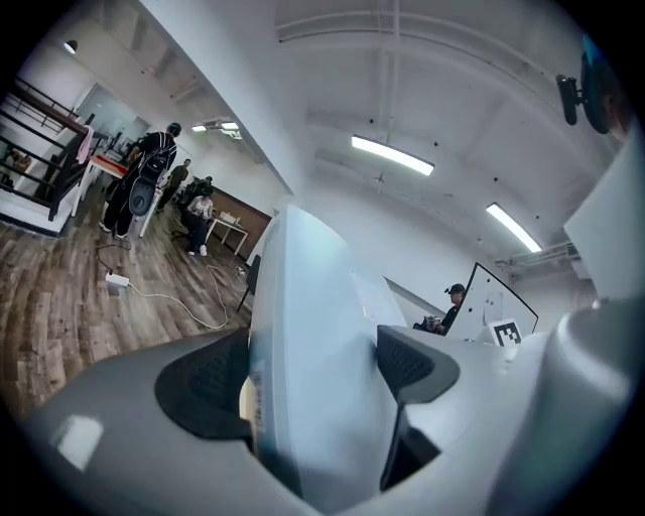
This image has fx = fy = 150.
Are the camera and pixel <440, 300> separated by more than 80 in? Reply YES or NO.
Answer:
YES.
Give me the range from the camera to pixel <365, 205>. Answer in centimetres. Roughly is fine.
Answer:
341
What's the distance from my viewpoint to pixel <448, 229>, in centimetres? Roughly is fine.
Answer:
286
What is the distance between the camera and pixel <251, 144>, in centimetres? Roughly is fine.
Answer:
218
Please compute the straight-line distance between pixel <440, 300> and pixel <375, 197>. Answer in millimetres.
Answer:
2813
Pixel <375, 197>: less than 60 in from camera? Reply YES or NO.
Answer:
NO.
